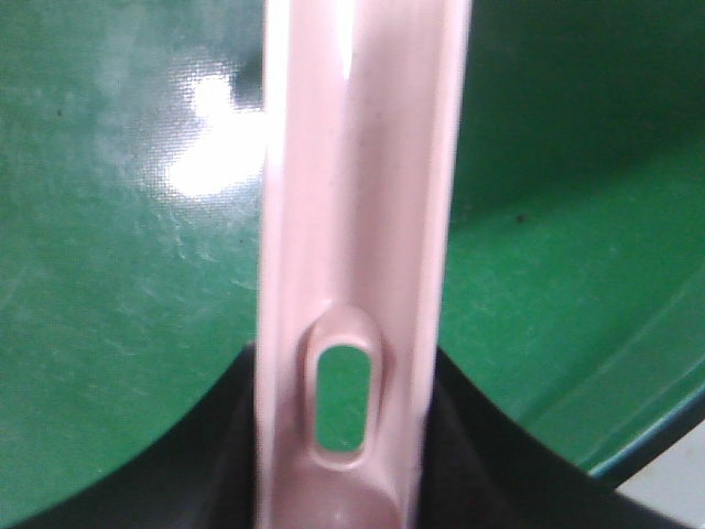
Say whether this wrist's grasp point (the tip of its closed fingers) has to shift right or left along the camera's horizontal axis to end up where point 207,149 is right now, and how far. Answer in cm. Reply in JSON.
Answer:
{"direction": "left", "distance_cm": 4.1}

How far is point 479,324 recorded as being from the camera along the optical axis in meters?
0.19

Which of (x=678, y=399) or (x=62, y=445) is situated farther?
(x=62, y=445)

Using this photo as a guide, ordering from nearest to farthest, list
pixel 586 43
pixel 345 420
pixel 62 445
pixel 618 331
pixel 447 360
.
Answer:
pixel 447 360
pixel 586 43
pixel 618 331
pixel 345 420
pixel 62 445

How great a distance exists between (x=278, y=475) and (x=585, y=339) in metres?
0.14

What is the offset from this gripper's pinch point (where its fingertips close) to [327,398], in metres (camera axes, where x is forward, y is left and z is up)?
(0.086, 0.004, -0.030)

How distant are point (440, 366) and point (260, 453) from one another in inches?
1.57

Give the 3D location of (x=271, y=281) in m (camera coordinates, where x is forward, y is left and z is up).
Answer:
(0.099, 0.012, -0.008)

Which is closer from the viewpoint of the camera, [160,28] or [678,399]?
[160,28]

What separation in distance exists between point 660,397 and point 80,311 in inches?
8.40

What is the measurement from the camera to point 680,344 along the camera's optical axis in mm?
188

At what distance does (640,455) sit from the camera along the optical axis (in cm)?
20.3

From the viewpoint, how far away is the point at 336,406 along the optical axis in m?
0.21

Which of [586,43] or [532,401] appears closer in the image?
[586,43]

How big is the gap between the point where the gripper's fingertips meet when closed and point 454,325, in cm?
8.4

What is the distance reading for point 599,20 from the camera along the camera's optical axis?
5.67 inches

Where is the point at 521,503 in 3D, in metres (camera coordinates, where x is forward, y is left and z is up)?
(0.064, -0.021, -0.031)

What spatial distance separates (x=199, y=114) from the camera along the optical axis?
6.43 inches

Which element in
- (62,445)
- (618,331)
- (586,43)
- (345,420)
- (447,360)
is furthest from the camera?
(62,445)

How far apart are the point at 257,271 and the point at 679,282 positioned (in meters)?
0.14

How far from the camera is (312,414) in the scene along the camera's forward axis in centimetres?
8.6

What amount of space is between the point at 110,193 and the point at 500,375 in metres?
0.15

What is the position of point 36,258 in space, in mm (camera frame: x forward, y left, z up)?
(190, 105, -7)

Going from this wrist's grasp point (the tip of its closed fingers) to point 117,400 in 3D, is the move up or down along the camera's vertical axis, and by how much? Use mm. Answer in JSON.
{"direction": "down", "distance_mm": 35}

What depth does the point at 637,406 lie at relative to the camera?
0.663ft

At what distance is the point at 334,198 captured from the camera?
0.382 feet

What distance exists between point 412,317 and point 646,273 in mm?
114
